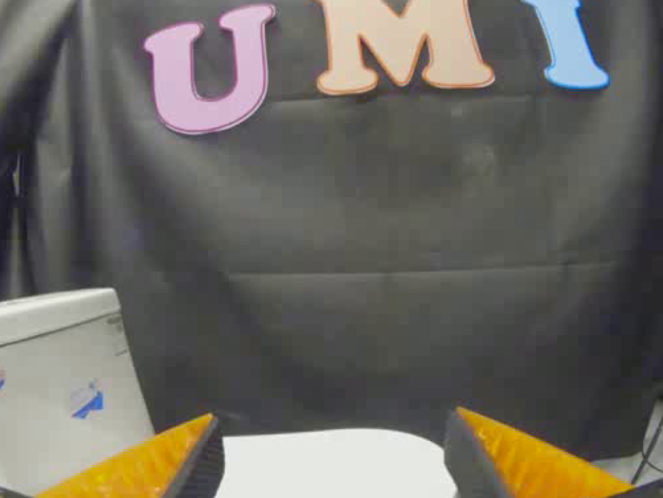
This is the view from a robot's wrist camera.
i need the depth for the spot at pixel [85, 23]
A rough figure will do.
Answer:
Its depth is about 81 cm.
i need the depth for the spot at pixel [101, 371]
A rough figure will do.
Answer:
Its depth is about 54 cm.
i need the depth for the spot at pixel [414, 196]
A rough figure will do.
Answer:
Its depth is about 81 cm.
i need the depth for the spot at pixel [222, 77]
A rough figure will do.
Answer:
Its depth is about 84 cm.
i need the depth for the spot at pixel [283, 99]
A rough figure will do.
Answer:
Its depth is about 82 cm.
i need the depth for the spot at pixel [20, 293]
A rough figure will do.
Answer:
Its depth is about 72 cm.
